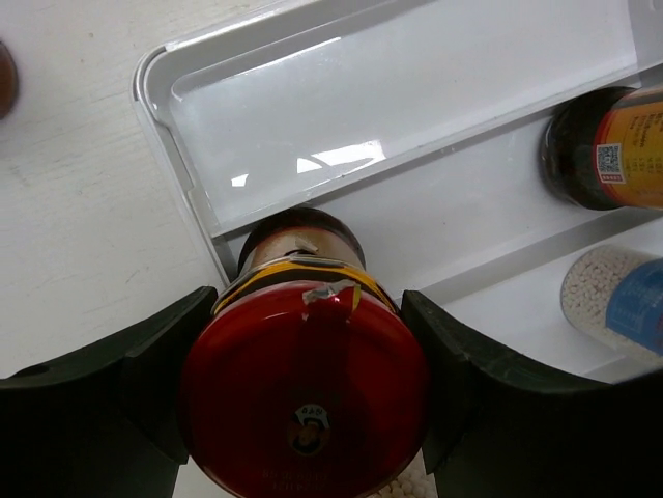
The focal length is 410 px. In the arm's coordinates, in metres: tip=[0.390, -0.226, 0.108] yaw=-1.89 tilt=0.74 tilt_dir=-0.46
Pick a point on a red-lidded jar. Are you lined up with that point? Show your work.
Red-lidded jar: pixel (307, 378)
Going straight down, the gripper lands at: (309, 298)
Offset right in the image ≈ -0.005 m
Offset up in the image ≈ -0.003 m
Image right, in the arm's axes = (cos(yaw), sin(yaw)) = (cos(-1.89), sin(-1.89)) = (-0.314, -0.949)
Image up, in the arm's axes = (-sin(yaw), cos(yaw)) = (0.949, -0.314)
Move = offset right × image right + offset up × image up = -0.005 × (-0.314, -0.949) + (-0.003) × (0.949, -0.314) = (-0.001, 0.006) m
Goal = tip + move = (0.390, -0.226) + (-0.001, 0.006) = (0.389, -0.220) m
Distance to move = √((-0.001)² + 0.006²) = 0.006 m
Lined up (within 0.02 m)? 0.006 < 0.02, so yes
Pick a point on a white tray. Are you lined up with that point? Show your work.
White tray: pixel (291, 104)
Going straight down, the gripper lands at: (309, 298)
Offset right in the image ≈ -0.002 m
Offset up in the image ≈ 0.085 m
Image right, in the arm's axes = (cos(yaw), sin(yaw)) = (cos(-1.89), sin(-1.89)) = (-0.314, -0.949)
Image up, in the arm's axes = (-sin(yaw), cos(yaw)) = (0.949, -0.314)
Move = offset right × image right + offset up × image up = -0.002 × (-0.314, -0.949) + 0.085 × (0.949, -0.314) = (0.081, -0.025) m
Goal = tip + move = (0.390, -0.226) + (0.081, -0.025) = (0.471, -0.251) m
Distance to move = √(0.081² + (-0.025)²) = 0.085 m
Lined up (within 0.02 m)? 0.085 ≥ 0.02, so no
